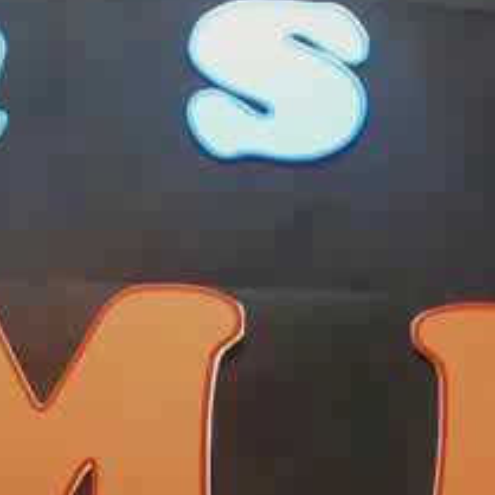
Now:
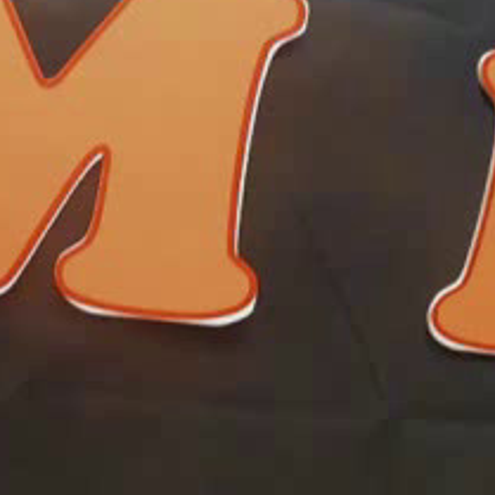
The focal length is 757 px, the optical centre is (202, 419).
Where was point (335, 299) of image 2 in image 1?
out of view
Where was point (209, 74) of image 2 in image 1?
[168, 389]
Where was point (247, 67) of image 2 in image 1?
[199, 376]
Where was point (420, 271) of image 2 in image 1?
out of view
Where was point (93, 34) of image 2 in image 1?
[71, 361]
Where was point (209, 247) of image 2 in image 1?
out of view
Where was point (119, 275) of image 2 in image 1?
out of view
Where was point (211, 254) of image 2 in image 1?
out of view
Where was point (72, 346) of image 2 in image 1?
out of view
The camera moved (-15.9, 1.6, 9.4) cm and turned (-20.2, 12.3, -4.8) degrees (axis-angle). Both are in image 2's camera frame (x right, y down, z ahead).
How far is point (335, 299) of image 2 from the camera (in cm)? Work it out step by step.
Same point in image 1: out of view, so can't triangulate
Depth by eye ≈ 59.0 cm
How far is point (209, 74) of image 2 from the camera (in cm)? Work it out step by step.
Same point in image 1: (168, 389)
Lens distortion: too large to triangulate
Depth by eye ≈ 50.0 cm
